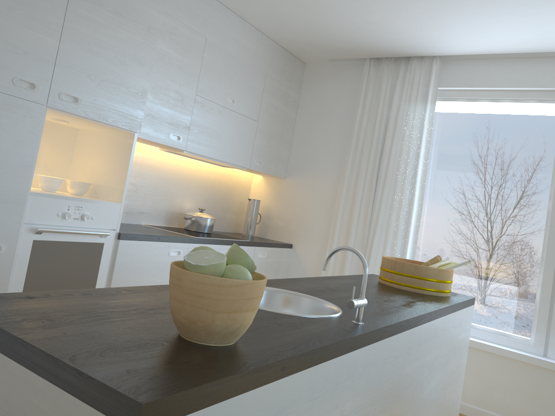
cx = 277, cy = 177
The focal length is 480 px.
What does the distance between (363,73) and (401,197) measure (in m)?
1.18

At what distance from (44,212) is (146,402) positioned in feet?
6.71

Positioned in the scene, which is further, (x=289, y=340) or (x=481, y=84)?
(x=481, y=84)

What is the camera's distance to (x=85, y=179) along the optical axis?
304cm

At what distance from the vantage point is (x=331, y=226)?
13.9 feet

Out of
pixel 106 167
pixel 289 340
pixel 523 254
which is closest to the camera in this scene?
pixel 289 340

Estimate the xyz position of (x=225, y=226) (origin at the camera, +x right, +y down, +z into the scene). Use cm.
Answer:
(-50, 47, 456)

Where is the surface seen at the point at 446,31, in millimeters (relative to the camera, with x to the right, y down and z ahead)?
(1207, -1048, 3429)

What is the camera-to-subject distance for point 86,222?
8.67 feet

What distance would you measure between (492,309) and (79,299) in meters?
3.30

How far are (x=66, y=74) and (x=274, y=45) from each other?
220 cm

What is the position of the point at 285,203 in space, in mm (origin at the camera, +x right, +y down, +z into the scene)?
(75, 251, 4598)

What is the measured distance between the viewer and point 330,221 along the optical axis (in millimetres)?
4314

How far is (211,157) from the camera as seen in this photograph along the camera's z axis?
372cm

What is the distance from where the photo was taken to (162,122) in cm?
326

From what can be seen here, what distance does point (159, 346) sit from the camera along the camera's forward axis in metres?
0.89

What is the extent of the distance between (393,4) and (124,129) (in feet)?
6.23

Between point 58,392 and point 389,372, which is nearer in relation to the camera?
point 58,392

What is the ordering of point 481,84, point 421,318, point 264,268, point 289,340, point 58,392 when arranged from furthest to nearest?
point 264,268 > point 481,84 > point 421,318 > point 289,340 > point 58,392

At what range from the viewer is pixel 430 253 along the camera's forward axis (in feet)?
12.8

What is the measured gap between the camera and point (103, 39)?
2.58 meters

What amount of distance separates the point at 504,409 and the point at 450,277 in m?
1.61

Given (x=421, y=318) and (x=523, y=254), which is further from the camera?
(x=523, y=254)
